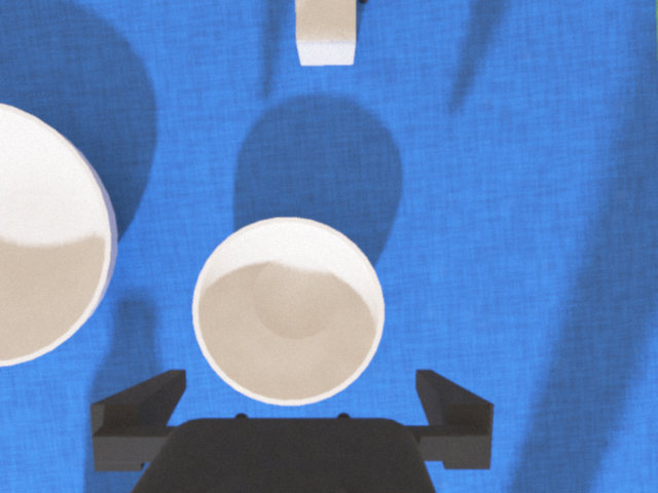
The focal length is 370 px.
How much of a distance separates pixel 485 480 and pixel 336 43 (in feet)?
1.024

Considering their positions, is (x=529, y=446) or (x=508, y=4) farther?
(x=529, y=446)

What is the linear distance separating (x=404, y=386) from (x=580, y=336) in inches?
5.02

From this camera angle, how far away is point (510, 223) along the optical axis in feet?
0.833

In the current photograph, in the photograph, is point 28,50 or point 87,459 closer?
point 28,50

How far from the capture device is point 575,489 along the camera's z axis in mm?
269

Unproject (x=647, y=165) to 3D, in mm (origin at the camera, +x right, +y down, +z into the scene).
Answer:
(214, -54, 250)

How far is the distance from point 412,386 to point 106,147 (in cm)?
26.9

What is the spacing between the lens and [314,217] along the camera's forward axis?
255 mm

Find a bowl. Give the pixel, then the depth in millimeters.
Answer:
[288, 311], 256 millimeters

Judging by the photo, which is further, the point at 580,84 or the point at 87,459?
the point at 87,459

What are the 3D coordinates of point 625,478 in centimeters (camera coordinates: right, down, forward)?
(21.4, 16.7, 26.8)

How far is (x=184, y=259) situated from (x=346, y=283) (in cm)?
11.4

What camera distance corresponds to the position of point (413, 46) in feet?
0.804

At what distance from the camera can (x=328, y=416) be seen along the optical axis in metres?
0.266

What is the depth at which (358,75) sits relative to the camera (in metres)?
0.247

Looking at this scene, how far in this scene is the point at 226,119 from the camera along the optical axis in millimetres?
250

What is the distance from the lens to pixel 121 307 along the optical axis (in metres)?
0.261

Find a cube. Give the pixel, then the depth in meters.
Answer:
[326, 31], 0.212 meters
